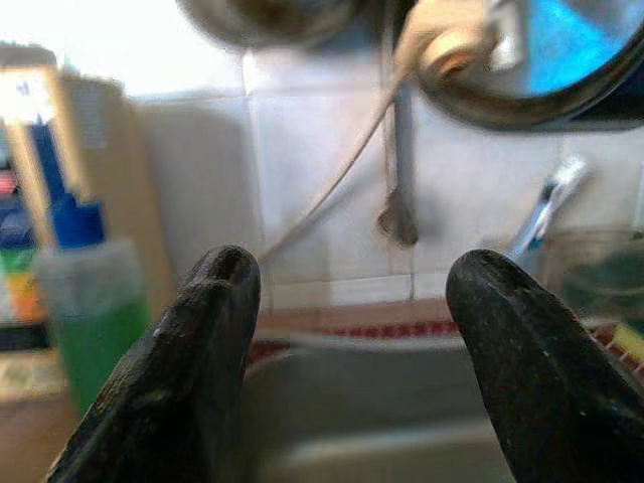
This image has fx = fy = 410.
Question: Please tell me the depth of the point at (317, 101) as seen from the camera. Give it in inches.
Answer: 18.5

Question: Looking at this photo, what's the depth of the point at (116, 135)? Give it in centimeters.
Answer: 36.1

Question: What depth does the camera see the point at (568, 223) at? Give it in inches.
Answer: 20.9

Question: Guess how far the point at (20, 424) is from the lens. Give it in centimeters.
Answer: 35.3

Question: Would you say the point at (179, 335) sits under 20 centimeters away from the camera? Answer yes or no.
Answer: yes

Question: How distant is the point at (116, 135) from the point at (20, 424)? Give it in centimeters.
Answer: 26.8

